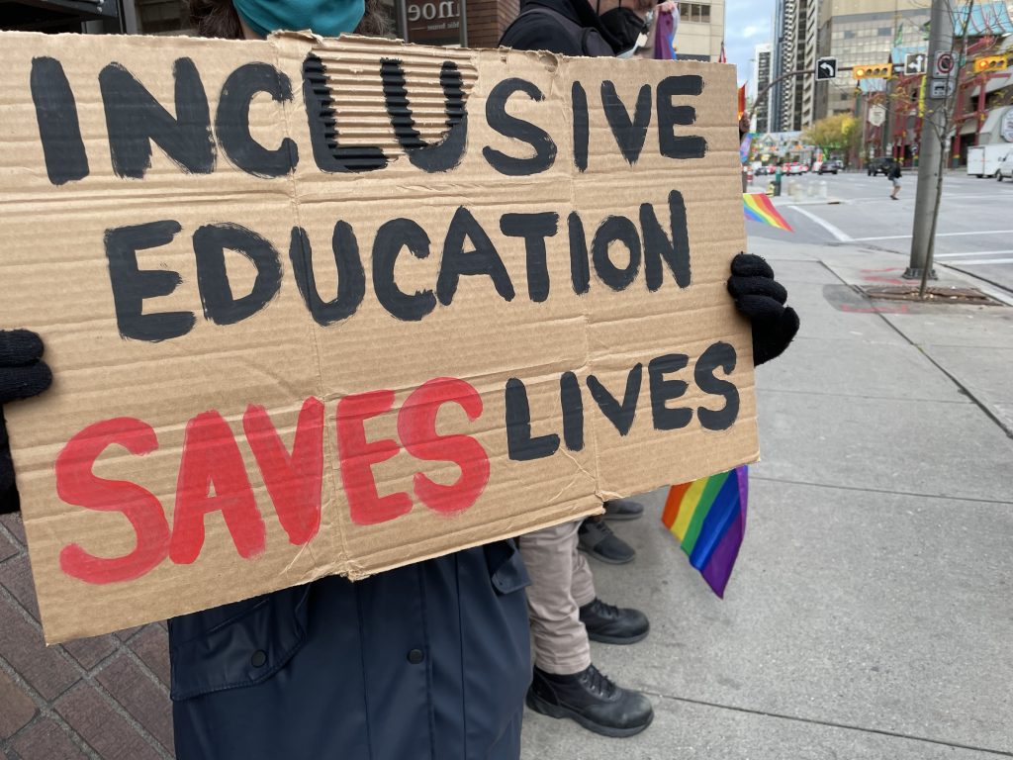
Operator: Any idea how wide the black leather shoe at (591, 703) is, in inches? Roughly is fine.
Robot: 5 in
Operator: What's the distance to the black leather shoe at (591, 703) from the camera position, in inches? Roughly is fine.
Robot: 92 in
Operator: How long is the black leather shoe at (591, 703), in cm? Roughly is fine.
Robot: 27 cm
